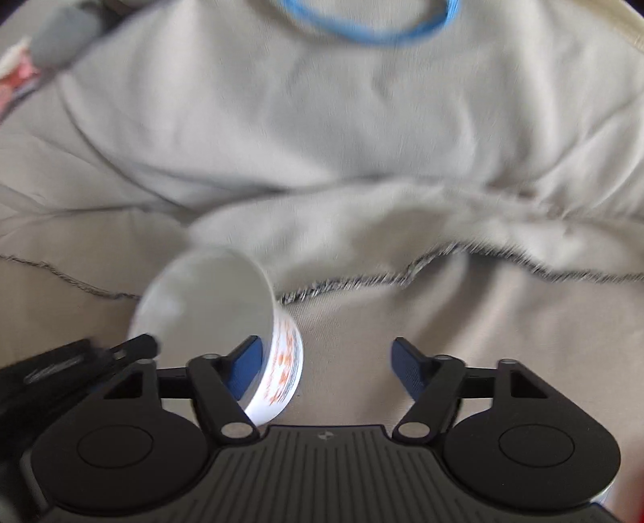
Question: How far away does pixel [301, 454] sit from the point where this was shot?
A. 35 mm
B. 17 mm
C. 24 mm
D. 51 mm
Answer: D. 51 mm

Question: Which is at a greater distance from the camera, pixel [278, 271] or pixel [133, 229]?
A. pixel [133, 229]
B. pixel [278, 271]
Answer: A. pixel [133, 229]

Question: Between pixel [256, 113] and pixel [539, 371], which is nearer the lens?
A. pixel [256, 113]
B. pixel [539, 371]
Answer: B. pixel [539, 371]

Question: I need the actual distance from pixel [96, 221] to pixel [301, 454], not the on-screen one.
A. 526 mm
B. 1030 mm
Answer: A. 526 mm

